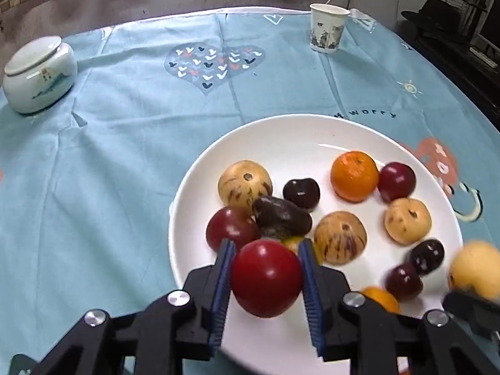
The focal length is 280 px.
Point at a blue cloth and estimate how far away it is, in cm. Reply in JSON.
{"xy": [91, 172], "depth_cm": 26.2}
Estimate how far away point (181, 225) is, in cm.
20.5
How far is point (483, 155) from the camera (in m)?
0.322
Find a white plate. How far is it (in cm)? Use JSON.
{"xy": [301, 145], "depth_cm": 28.9}
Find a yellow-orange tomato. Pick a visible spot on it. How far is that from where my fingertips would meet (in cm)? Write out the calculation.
Where the fingertips would meet: pixel (264, 247), depth ≈ 13.1 cm
Yellow-orange tomato: pixel (355, 174), depth ≈ 23.9 cm
Ahead = object depth - fingertip depth = 23.9 - 13.1 = 10.8 cm
Right of the fingertips ≈ 8.0 cm
Down from the fingertips ≈ -3.5 cm
Distance = √(ahead² + right² + down²) = √(10.8² + 8.0² + (-3.5)²) = 13.9 cm
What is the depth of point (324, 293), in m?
0.084
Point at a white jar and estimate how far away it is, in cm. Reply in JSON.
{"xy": [40, 73], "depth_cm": 28.6}
